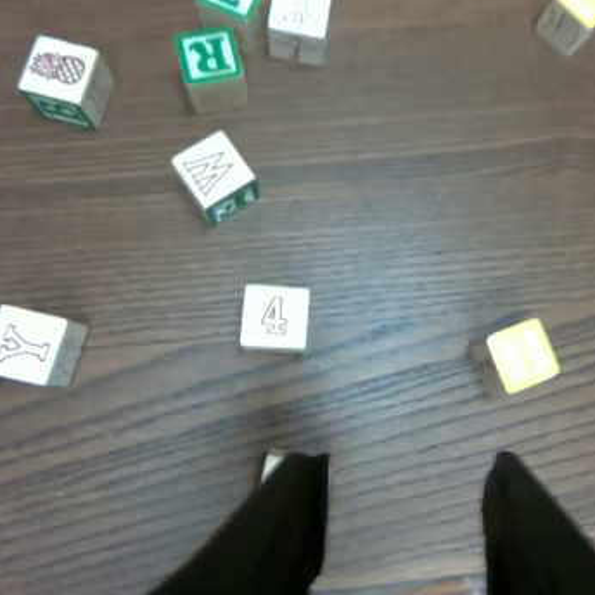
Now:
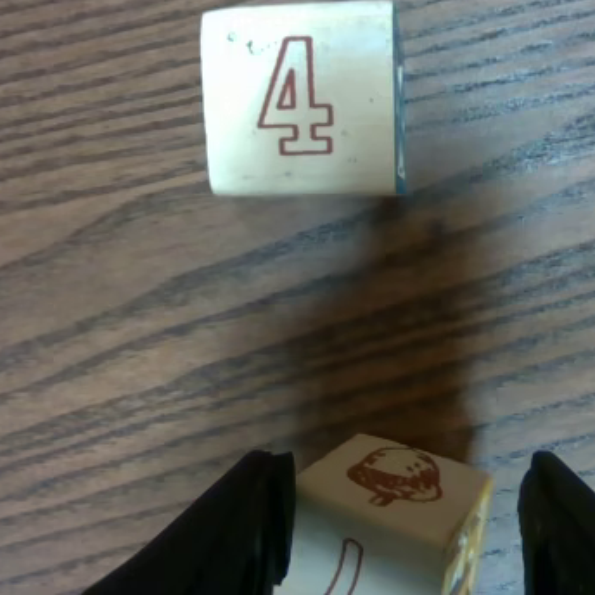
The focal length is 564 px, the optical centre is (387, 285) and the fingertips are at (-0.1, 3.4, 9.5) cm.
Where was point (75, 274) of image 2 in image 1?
[152, 377]
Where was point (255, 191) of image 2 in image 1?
[257, 345]
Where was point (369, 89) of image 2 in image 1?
[299, 315]
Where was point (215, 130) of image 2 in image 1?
[246, 322]
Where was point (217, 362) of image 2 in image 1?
[212, 421]
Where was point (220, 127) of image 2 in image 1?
[248, 321]
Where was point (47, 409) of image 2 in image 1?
[121, 442]
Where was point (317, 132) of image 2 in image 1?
[281, 327]
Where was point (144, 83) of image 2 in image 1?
[200, 299]
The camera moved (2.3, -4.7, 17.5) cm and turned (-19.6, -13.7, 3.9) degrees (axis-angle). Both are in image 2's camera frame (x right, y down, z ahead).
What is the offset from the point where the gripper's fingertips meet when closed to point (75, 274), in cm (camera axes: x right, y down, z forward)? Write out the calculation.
Match in image 1: (152, 377)
Lens distortion: small
Without the rotation = (152, 377) rotated by (19.6, 13.7, -3.9) degrees = (299, 192)
Disparity in x = 299 - 75 = 224 px
Pixels from centre = 299 - 387 = -88 px
Depth = (focal length · move right - pixels from centre · move ahead) / disparity = (564 · 2.3 - (-88) · 17.5) / 224 = (1297.2 - (-1540)) / 224 = 2837.2 / 224 = 12.7 cm
Right of the camera = (x - centre x) · depth / focal length = (75 - 387) · 12.7 / 564 = -7.0 cm
Down from the camera = (y - centre y) · depth / focal length = (274 - 285) · 12.7 / 564 = -0.2 cm
From the fingertips = (right, down, depth) - fingertips = (-7.0, -0.2, 12.7) - (-0.1, 3.4, 9.5) = (-6.9, -3.6, 3.2) cm
If I closed now, would that point be between the fingertips? no
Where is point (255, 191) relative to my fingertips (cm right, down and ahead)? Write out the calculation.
Match in image 1: (257, 345)
Lens distortion: small
Without the rotation = (257, 345) rotated by (19.6, 13.7, -3.9) degrees = (392, 154)
Disparity in x = 392 - 255 = 137 px
Pixels from centre = 392 - 387 = 5 px
Depth = (focal length · move right - pixels from centre · move ahead) / disparity = (564 · 2.3 - 5 · 17.5) / 137 = (1297.2 - 87.5) / 137 = 1209.7 / 137 = 8.8 cm
Right of the camera = (x - centre x) · depth / focal length = (255 - 387) · 8.8 / 564 = -2.1 cm
Down from the camera = (y - centre y) · depth / focal length = (191 - 285) · 8.8 / 564 = -1.5 cm
From the fingertips = (right, down, depth) - fingertips = (-2.1, -1.5, 8.8) - (-0.1, 3.4, 9.5) = (-2.0, -4.9, -0.7) cm
If I closed now, would that point be between the fingertips? no
